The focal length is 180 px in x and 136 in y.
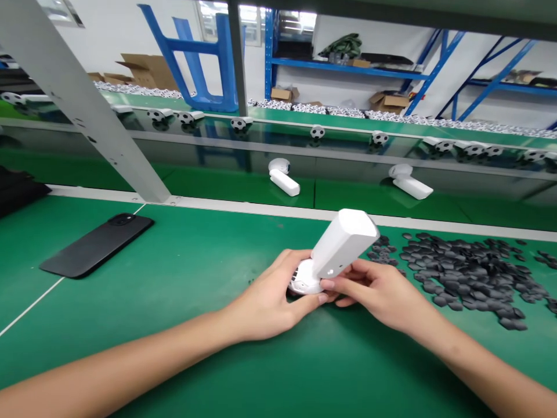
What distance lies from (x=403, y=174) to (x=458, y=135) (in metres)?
2.084

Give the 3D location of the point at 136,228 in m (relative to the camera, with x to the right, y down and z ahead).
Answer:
(-0.260, 0.047, 0.348)

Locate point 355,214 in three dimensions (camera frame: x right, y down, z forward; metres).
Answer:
(0.073, 0.007, 0.166)

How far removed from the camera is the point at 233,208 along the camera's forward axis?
0.385m

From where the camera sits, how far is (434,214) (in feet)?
1.479

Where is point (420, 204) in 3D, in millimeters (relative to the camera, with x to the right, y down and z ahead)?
(414, -19, 502)

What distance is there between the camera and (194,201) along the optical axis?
0.409 meters

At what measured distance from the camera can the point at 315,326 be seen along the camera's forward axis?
240 millimetres

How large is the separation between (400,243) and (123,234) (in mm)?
525

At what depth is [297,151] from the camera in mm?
830

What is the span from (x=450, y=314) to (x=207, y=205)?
0.491 m

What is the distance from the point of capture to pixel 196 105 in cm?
97.8

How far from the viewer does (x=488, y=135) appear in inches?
65.52

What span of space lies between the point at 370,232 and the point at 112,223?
1.426ft

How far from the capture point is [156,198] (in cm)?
39.2

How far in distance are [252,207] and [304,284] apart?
22.6 cm

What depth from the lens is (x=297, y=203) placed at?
457 millimetres
